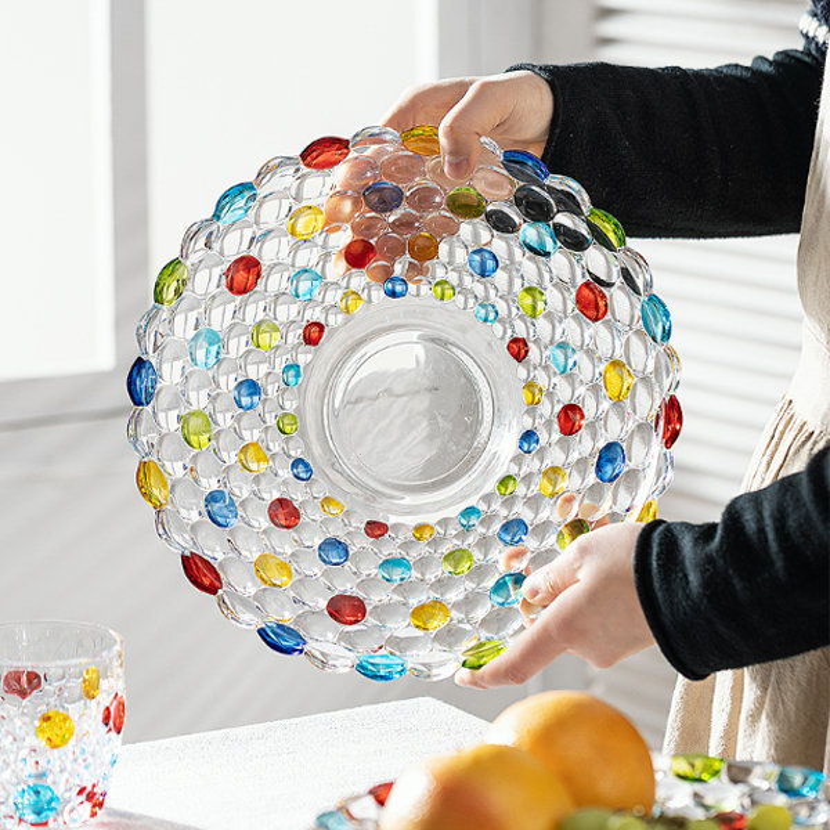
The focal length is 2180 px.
Estimate how far from the lens the bubble texture glass at x=397, y=396 is. (Unit: mm)

About 1293 millimetres from the camera.

Between the yellow glass bead at x=152, y=484 and the bubble texture glass at x=397, y=396, what's the distance in mm?

176 millimetres or so.

From where this photo was taken, how far away is the yellow glass bead at x=152, y=484 in mm?

I'd estimate 1188 millimetres.

How far away does the red glass bead at x=671, y=421 sit from the point where this was shot in mm?

It's 1217 millimetres away.

Quick one: depth of the orange fruit at x=583, y=747 in mm?

Approximately 1088 millimetres.

